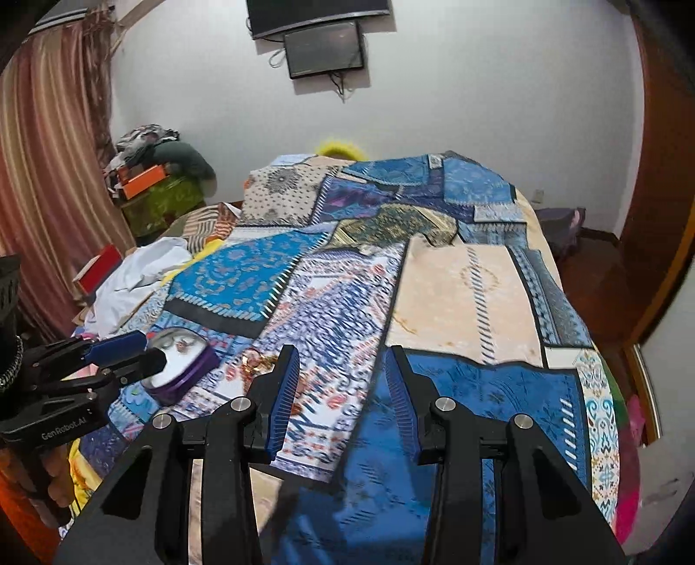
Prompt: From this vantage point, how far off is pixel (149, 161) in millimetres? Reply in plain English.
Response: Approximately 1190 millimetres.

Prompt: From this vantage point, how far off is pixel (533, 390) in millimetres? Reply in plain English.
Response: Approximately 176 millimetres.

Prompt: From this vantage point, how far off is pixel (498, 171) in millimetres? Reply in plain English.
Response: Approximately 1254 millimetres.

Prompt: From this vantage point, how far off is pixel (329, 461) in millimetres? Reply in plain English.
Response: Approximately 145 millimetres.

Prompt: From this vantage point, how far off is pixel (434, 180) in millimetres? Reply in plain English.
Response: Approximately 683 millimetres.

